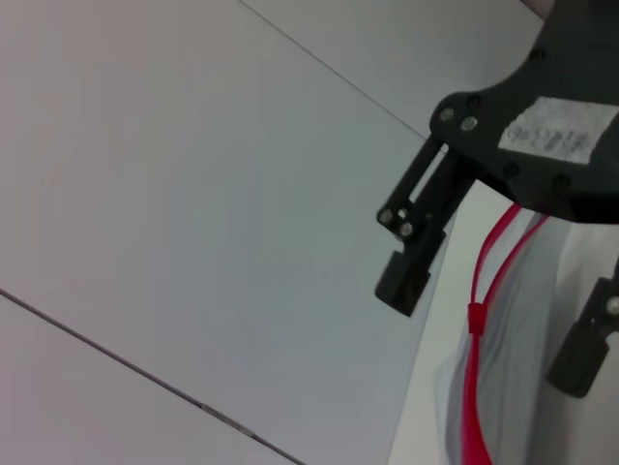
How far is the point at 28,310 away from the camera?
395 millimetres

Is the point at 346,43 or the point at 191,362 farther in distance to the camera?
the point at 346,43

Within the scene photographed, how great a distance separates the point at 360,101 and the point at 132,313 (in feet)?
1.170

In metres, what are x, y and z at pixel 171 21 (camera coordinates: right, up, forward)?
(-0.125, 0.202, 0.564)

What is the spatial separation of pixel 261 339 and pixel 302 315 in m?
0.045

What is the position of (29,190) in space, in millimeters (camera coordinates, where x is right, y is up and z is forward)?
(-197, 32, 428)

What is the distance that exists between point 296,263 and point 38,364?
0.217 m

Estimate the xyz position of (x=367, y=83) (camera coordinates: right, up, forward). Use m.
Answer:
(0.072, 0.171, 0.669)

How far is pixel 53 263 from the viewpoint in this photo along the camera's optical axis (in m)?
0.414

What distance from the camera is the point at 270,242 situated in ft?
1.668

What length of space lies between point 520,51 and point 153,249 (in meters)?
0.639

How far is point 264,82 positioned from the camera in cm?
59.1

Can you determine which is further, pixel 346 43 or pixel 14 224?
pixel 346 43

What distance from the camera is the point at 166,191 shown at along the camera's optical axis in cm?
48.2

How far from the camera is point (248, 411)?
0.431 m

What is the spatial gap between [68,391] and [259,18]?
1.398ft

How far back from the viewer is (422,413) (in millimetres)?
488

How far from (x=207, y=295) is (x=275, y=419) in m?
0.106

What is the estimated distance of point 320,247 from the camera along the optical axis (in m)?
0.532

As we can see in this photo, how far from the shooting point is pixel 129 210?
1.502 ft

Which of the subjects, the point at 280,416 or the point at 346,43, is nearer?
the point at 280,416
